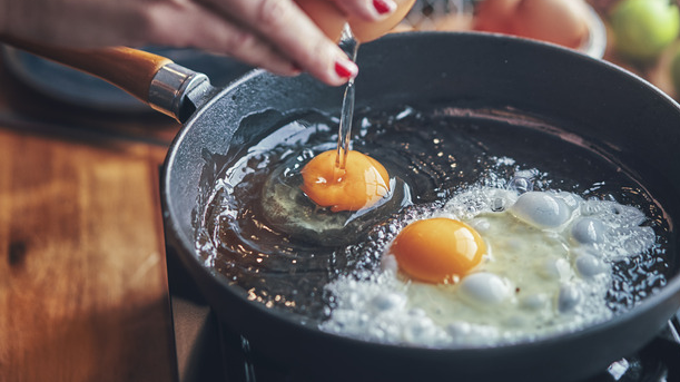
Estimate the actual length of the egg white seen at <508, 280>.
~179 mm.
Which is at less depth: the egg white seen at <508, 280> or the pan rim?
The pan rim.
